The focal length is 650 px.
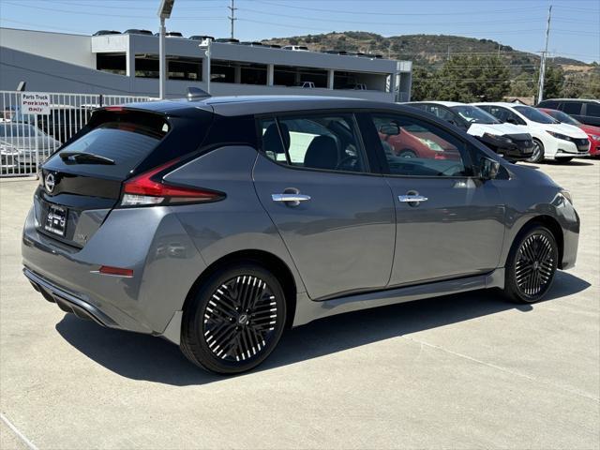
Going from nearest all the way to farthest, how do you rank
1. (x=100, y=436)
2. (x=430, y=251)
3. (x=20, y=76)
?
(x=100, y=436)
(x=430, y=251)
(x=20, y=76)

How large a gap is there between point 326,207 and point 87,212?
4.93 feet

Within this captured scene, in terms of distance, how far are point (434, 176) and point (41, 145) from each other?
36.8ft

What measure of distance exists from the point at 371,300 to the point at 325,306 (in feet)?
1.38

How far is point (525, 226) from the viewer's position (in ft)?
18.6

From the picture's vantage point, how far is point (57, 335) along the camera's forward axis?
4.72 meters

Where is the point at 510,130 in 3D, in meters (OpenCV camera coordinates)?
(5.79, -2.59, 17.97)

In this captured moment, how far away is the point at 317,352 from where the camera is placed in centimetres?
458

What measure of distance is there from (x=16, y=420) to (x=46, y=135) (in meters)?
11.9

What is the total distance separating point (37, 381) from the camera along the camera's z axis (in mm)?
3951

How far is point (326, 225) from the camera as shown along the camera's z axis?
4.30 m

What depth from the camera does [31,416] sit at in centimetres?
351

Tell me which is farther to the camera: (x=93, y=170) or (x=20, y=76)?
(x=20, y=76)

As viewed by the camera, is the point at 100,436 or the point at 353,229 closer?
the point at 100,436

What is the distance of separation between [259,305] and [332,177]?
1.01m

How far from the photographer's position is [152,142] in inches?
155

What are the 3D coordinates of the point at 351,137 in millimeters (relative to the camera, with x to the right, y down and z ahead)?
(365, -626, 4664)

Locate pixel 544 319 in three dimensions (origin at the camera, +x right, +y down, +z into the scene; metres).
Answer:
(2.06, 0.80, 5.52)

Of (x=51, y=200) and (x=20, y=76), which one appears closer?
(x=51, y=200)

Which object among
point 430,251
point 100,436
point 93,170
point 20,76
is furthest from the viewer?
point 20,76

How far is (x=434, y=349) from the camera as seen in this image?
4.72m

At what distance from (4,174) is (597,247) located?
11.1 metres

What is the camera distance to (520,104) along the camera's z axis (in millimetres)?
21109
